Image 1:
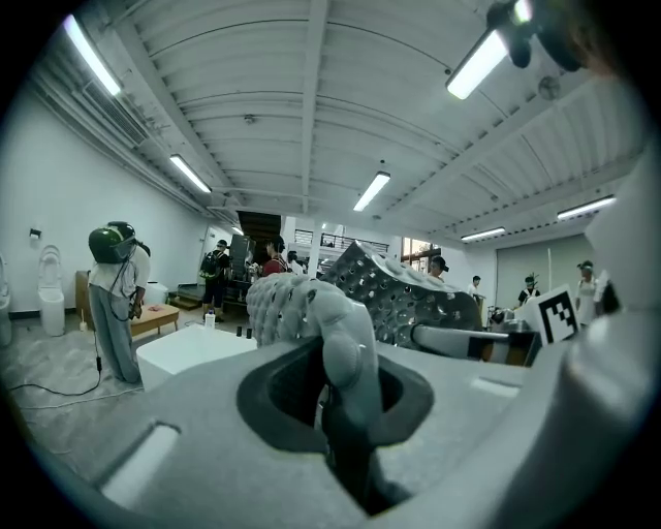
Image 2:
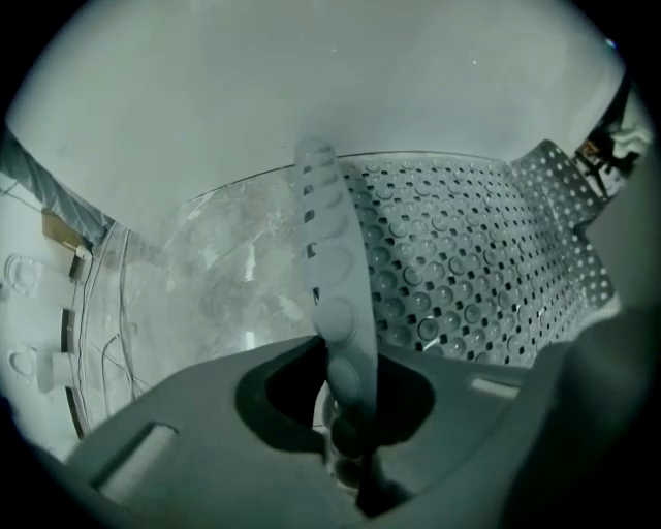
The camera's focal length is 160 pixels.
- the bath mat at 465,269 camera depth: 0.14 m
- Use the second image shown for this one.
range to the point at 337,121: 0.17 m
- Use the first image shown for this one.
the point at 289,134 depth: 1.76 m
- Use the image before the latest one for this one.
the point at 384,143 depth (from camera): 1.75 m
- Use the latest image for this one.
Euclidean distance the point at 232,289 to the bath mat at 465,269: 0.26 m
